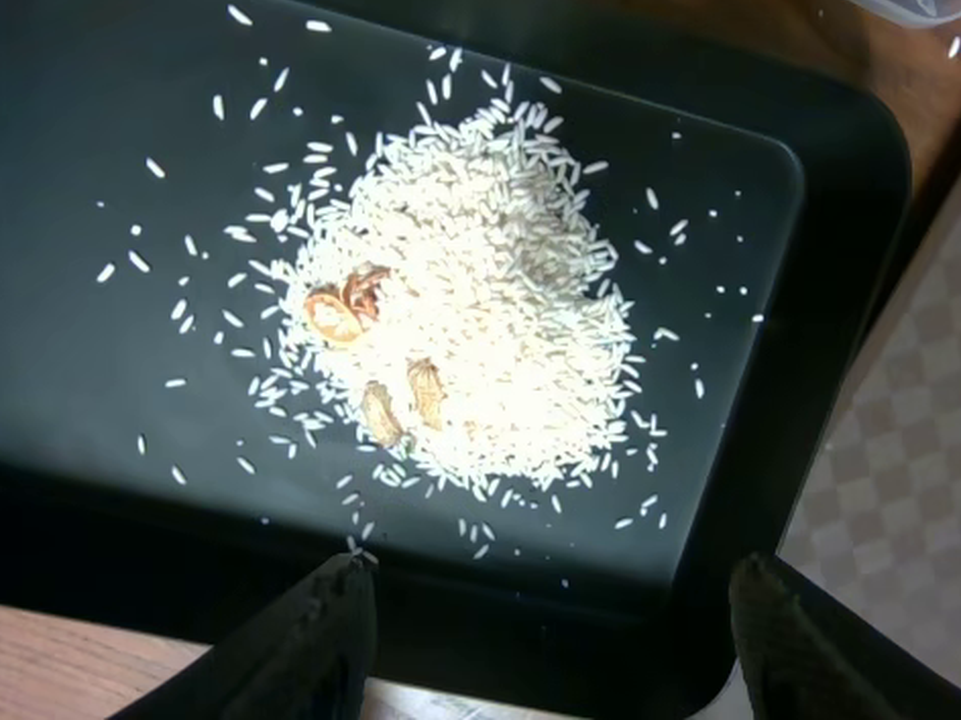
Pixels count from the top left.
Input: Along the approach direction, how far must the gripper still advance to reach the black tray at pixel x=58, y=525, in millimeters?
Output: 90
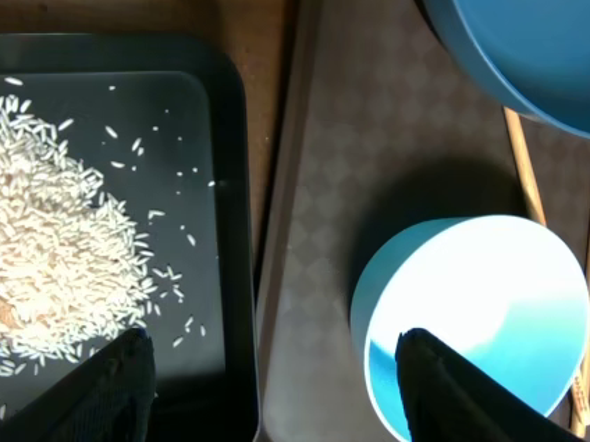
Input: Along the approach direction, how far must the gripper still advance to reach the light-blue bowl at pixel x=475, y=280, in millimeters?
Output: 134
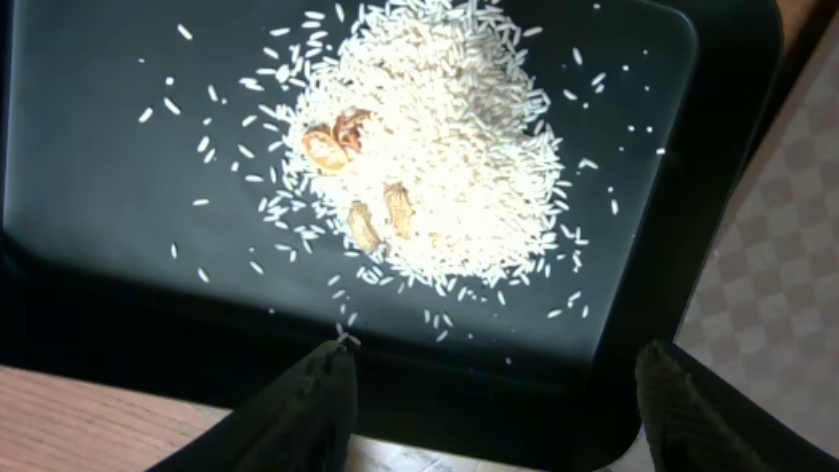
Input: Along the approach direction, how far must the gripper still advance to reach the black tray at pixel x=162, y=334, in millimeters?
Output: 85
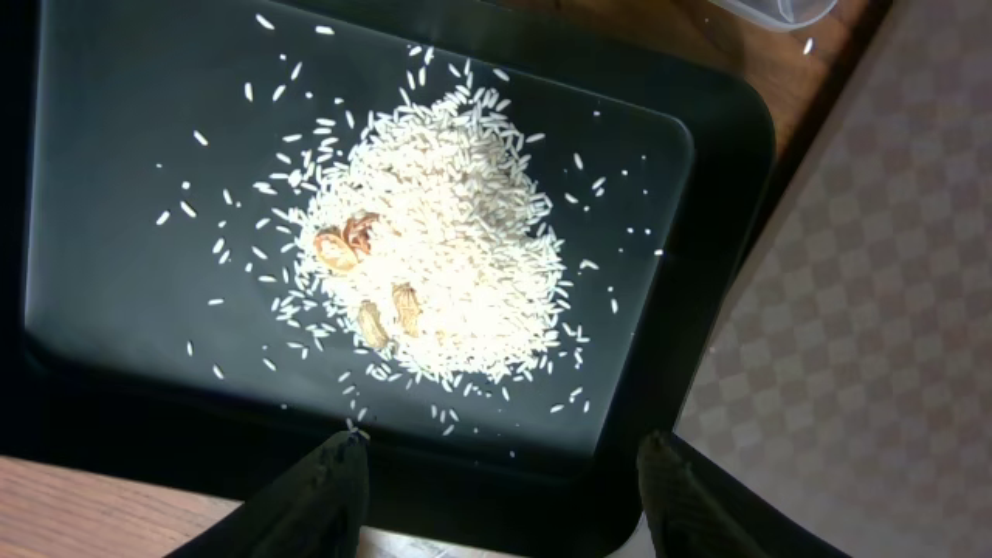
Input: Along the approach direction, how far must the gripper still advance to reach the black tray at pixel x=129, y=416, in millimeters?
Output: 87
